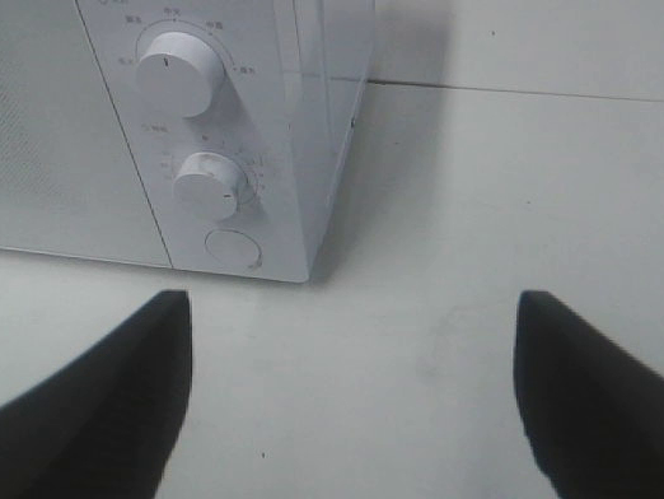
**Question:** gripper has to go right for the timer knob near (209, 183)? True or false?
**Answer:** false

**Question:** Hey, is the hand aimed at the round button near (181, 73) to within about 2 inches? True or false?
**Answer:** false

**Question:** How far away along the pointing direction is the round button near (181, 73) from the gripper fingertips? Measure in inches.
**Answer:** Still 7.2 inches.

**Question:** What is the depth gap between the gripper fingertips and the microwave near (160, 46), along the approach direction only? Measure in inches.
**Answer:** I'd say 7.3 inches.

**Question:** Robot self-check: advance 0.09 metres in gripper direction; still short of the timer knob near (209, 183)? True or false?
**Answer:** true

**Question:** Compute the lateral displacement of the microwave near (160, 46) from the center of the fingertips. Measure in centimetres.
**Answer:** My estimate is 8.3 centimetres to the left.

